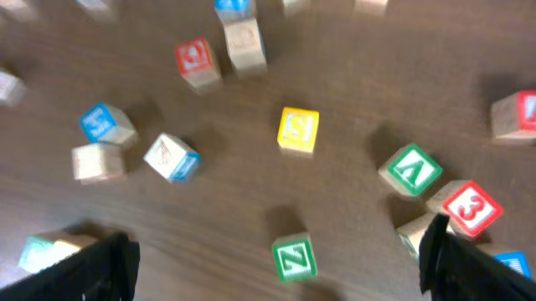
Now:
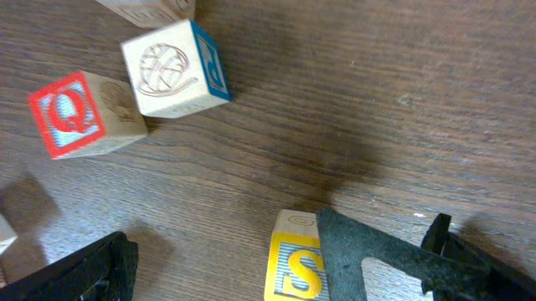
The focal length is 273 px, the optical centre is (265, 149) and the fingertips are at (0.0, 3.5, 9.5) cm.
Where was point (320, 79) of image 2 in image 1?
[310, 54]
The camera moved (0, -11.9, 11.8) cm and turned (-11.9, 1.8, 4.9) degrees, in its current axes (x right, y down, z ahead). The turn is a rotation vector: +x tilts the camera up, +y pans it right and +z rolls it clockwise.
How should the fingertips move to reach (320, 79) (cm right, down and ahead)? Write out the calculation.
Match in image 1: (310, 54)
Lens distortion: small
Without the rotation = (310, 54) rotated by (11.9, -1.8, -4.9) degrees = (294, -19)
Parallax in y = -19 - 79 = -98 px
Pixels from centre = -19 - 149 = -168 px
Depth = (focal length × move down - pixels from centre × move ahead) / parallax = (273 × (-11.9) - (-168) × 11.8) / (-98) = (-3248.7 - (-1982.4)) / (-98) = -1266.3 / (-98) = 12.9 cm
Right of the camera = (x - centre x) × depth / focal length = (320 - 265) × 12.9 / 273 = 2.6 cm
Down from the camera = (y - centre y) × depth / focal length = (79 - 149) × 12.9 / 273 = -3.3 cm
Offset = (right, down, depth) - fingertips = (2.6, -3.3, 12.9) - (0.0, 3.5, 9.5) = (2.6, -6.8, 3.4) cm
Would the fingertips close on that exact spot? no
